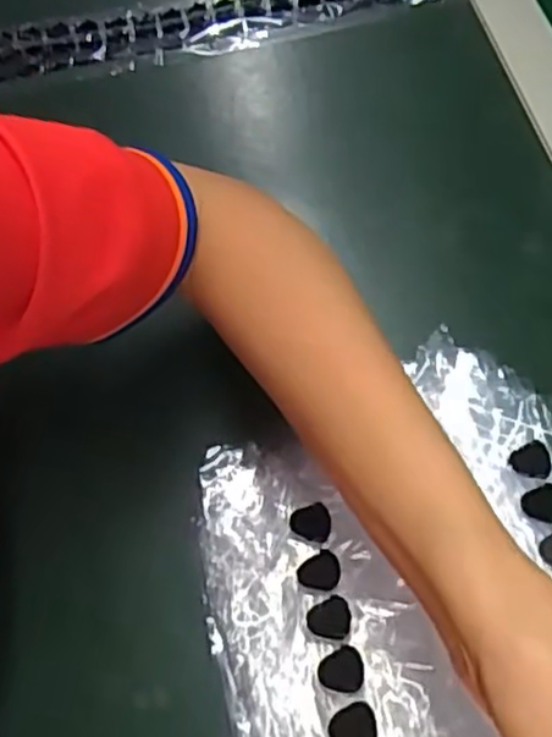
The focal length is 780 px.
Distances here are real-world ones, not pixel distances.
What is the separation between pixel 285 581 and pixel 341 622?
1.15 inches

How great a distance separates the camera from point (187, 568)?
1.146 ft

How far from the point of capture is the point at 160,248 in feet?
0.949

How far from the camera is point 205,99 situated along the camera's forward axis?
0.488 meters

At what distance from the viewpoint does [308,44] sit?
50.6 cm

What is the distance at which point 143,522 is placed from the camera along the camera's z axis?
36.2 centimetres

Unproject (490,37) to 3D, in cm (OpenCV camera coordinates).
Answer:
(14.3, -22.0, 49.2)

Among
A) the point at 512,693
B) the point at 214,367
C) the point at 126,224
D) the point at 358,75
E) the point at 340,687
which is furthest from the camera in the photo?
the point at 358,75

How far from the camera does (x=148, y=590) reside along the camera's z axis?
0.348 meters

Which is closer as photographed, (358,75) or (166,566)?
(166,566)

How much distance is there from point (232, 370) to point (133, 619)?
0.120m

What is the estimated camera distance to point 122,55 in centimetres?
50.6

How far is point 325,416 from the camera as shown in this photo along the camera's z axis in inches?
10.43

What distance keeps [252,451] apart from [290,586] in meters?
0.062

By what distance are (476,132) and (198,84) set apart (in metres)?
0.183

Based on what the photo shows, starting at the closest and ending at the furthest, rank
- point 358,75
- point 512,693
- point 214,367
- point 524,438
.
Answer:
point 512,693, point 524,438, point 214,367, point 358,75

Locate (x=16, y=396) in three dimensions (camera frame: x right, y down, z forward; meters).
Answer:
(-0.130, 0.013, 0.395)

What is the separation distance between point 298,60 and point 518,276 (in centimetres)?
21.5

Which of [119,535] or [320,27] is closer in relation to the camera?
[119,535]

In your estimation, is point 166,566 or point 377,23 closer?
point 166,566

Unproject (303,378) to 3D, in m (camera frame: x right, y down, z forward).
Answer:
(0.010, 0.003, 0.273)

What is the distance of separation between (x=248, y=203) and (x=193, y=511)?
140mm

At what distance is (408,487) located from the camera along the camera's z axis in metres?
0.241
